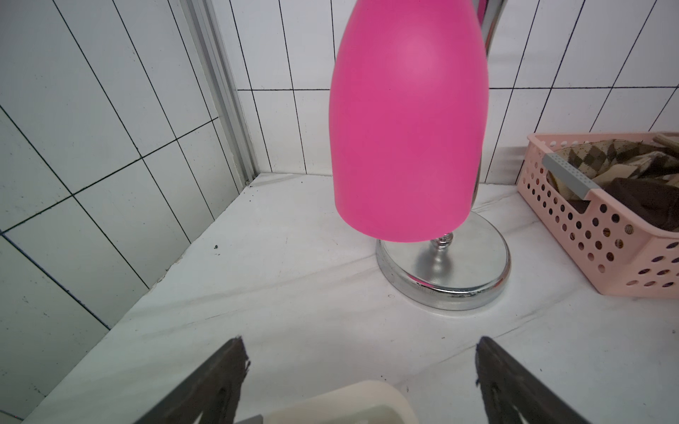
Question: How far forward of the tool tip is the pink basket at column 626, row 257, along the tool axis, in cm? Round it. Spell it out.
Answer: ten centimetres

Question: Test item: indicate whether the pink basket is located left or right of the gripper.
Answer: right

